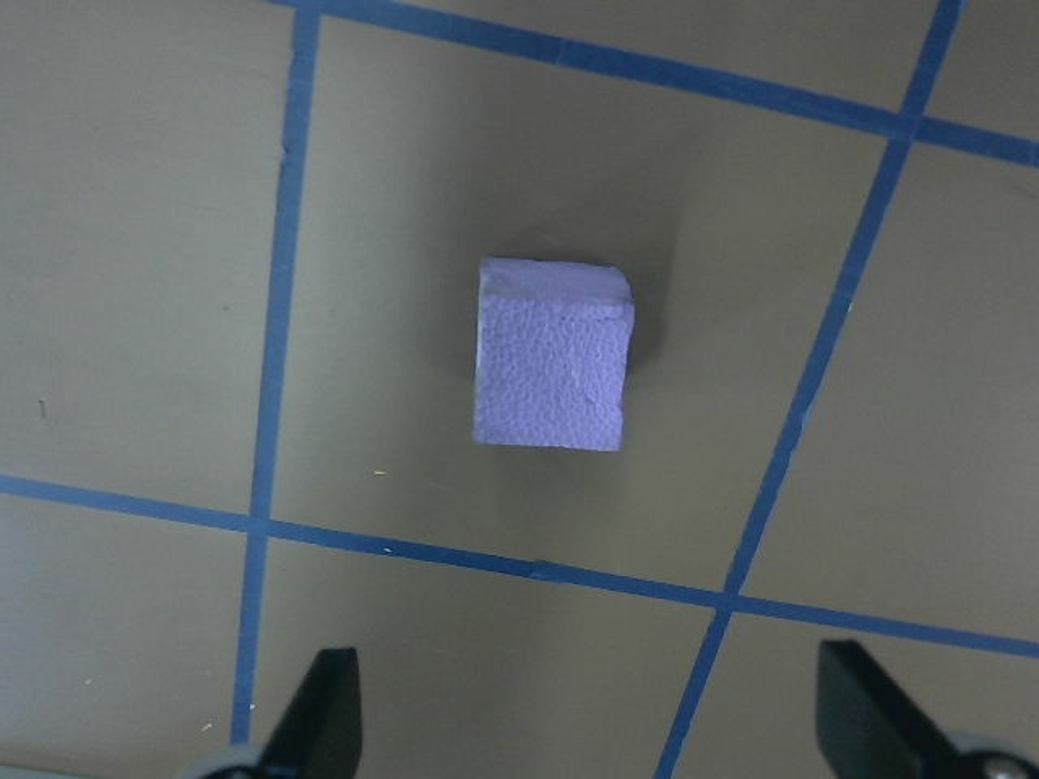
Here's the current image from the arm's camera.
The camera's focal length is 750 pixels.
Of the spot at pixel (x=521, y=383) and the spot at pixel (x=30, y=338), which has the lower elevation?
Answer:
spot at pixel (x=30, y=338)
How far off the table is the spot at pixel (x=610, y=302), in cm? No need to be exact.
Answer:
6
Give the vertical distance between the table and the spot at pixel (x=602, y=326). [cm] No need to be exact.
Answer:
6
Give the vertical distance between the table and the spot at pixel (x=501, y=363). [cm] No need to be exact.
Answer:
6
